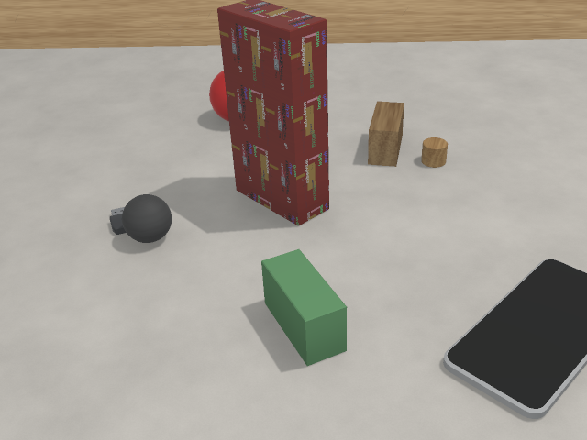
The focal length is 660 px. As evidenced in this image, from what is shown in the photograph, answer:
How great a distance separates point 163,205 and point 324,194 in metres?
0.135

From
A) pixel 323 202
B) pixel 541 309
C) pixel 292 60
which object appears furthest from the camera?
pixel 323 202

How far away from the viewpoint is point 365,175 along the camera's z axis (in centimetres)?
62.9

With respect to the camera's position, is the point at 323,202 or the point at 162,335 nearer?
the point at 162,335

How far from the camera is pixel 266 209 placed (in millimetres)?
587

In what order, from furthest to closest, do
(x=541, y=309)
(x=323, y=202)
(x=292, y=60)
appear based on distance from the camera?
(x=323, y=202), (x=292, y=60), (x=541, y=309)

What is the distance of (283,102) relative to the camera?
1.661ft

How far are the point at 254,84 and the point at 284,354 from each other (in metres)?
0.216

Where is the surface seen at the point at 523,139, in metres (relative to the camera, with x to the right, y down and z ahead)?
(0.237, -0.083, 0.676)

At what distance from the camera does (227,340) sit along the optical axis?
1.485 feet

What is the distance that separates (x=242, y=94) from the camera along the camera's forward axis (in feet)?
1.783

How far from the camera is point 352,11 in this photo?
0.949 meters

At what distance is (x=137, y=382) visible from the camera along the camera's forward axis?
1.394ft

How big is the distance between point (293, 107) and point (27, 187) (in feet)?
0.956

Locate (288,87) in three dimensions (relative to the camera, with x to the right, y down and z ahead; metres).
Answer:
(-0.004, -0.099, 0.495)

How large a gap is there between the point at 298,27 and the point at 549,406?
30.1 centimetres

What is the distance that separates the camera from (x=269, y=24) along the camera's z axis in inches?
19.00

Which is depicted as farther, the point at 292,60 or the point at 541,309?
the point at 292,60

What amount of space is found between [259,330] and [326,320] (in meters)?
0.065

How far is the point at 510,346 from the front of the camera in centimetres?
42.5

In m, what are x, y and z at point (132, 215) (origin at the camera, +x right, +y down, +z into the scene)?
(-0.127, -0.003, 0.528)

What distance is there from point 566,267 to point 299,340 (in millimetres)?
213
